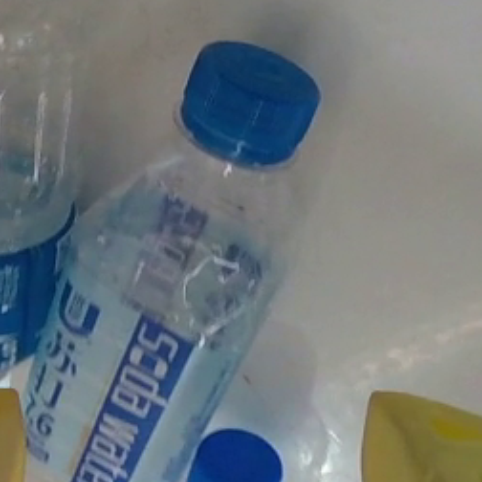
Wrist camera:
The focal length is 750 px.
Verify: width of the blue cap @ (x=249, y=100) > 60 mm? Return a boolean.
False
